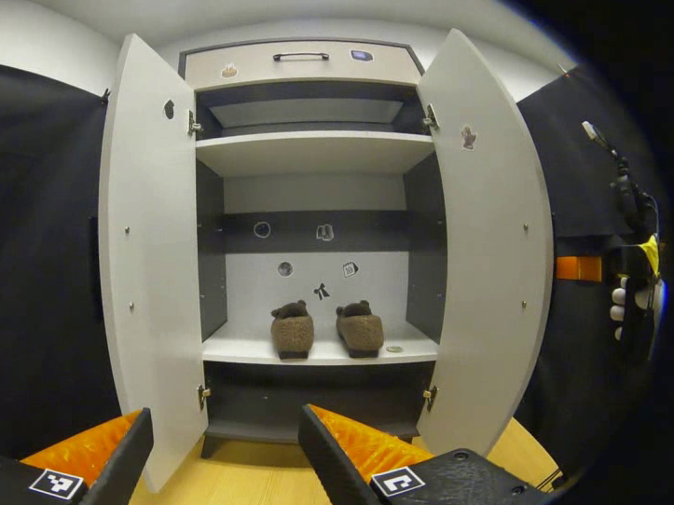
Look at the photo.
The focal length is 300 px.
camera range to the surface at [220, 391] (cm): 61.2
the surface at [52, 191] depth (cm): 60.9
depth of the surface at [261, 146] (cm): 52.1
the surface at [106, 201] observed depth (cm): 22.3
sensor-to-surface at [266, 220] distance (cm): 74.2
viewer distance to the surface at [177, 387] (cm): 35.0
